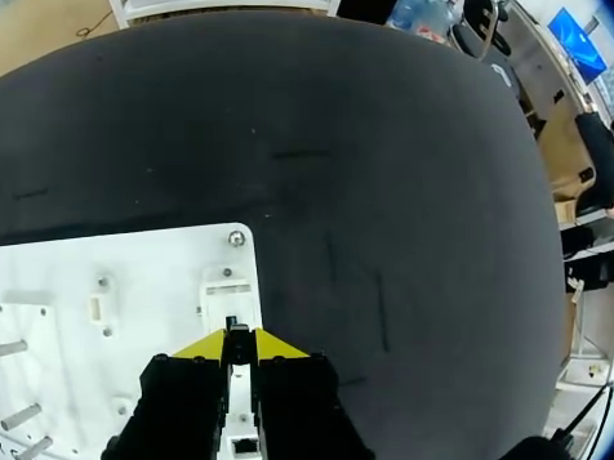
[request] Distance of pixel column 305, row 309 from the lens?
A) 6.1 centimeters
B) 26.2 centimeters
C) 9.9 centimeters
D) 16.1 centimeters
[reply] D
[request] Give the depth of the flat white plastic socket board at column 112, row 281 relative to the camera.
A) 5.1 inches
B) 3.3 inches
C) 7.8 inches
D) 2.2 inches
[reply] A
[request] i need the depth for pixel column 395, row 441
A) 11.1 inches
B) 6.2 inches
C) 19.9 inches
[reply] B
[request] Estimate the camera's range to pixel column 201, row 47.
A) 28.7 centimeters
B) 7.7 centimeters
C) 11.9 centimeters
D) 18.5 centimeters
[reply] D
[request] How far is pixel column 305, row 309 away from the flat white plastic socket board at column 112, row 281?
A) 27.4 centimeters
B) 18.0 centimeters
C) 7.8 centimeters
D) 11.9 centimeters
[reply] D
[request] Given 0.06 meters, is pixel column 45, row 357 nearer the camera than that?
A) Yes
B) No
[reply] B
